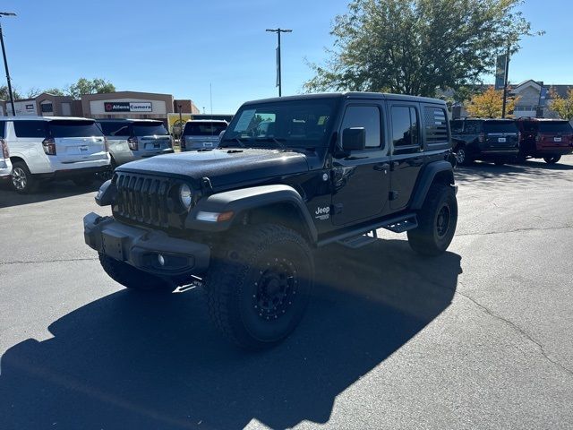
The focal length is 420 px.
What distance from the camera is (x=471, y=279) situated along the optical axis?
470cm

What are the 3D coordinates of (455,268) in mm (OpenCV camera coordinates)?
(2060, 650, 5070)

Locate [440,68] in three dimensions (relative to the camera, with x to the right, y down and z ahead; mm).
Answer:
(7592, -7196, 20422)

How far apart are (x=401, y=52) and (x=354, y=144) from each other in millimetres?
19679

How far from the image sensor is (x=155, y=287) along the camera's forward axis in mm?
4383

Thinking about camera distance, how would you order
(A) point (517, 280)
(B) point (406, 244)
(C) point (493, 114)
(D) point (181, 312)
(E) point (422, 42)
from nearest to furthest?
(D) point (181, 312) → (A) point (517, 280) → (B) point (406, 244) → (E) point (422, 42) → (C) point (493, 114)

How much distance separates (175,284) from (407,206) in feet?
10.0

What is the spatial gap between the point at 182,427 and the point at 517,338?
2683 millimetres

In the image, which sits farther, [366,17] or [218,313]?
[366,17]

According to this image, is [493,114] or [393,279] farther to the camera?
[493,114]

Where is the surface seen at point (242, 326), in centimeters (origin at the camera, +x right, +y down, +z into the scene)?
(-32, 80, 297)

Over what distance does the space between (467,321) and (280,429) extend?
211cm

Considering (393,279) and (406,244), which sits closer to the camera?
(393,279)

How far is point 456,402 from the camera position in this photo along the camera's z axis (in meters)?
2.59

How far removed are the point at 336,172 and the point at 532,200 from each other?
24.4 feet

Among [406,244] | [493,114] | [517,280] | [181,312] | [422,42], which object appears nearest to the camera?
[181,312]

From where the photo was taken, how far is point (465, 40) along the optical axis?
66.9ft

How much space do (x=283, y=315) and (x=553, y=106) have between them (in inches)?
1767

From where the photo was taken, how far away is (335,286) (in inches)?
177

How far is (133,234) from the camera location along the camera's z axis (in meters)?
3.20

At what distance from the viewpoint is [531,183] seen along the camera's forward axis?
38.9 ft

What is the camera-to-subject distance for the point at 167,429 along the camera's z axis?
2373mm

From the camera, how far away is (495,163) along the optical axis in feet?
54.4
